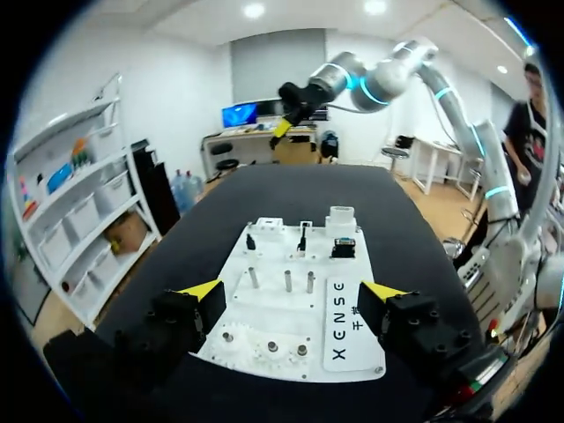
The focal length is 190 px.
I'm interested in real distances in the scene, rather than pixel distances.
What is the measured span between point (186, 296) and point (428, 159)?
3.394 m

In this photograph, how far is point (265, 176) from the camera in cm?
70.8

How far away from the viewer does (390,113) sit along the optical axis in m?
2.437

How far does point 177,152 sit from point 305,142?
5.529 feet

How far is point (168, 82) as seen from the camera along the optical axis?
151.5 cm

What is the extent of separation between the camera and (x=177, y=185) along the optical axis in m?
1.771

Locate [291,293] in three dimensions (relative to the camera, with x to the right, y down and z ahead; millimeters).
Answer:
(1, 112, 250)

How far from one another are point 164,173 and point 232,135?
1281 mm

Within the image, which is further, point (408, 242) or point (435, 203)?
point (435, 203)

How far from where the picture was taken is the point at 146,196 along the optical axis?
4.327 ft

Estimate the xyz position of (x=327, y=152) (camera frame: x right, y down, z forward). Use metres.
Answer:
(0.553, -0.941, 2.651)

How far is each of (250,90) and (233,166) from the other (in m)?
1.873

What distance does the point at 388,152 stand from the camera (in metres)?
2.013

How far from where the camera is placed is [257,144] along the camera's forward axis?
9.923 ft

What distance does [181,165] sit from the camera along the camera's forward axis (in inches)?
84.47

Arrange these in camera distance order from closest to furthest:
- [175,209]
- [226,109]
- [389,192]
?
[389,192]
[175,209]
[226,109]

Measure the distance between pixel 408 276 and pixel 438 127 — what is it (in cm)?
298.1

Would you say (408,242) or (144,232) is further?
(144,232)

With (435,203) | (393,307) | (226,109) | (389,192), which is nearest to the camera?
(393,307)

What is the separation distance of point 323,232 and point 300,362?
0.262m

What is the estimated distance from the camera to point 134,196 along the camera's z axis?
1.113 meters

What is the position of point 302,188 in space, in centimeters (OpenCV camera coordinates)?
(3.9, -8.7, 59.2)

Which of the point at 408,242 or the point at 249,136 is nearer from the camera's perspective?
the point at 408,242
